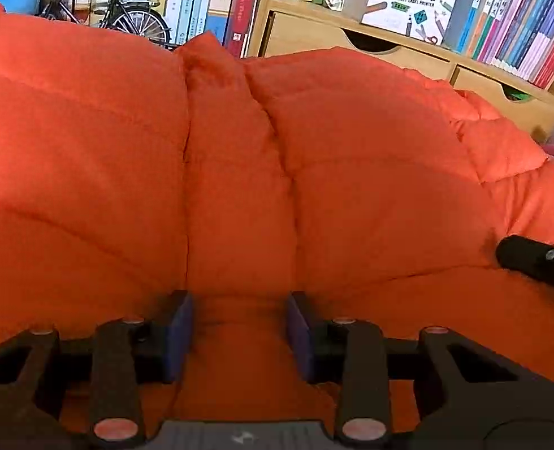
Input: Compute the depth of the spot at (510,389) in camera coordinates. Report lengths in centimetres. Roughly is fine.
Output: ~7 centimetres
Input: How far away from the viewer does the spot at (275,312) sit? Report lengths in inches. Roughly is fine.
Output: ~5 inches
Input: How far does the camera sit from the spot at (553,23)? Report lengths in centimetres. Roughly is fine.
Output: ~47 centimetres
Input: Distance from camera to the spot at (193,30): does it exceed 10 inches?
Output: Yes
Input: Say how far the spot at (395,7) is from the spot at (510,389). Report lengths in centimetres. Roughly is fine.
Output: ~43 centimetres
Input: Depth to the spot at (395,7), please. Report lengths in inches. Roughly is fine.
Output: ~15 inches
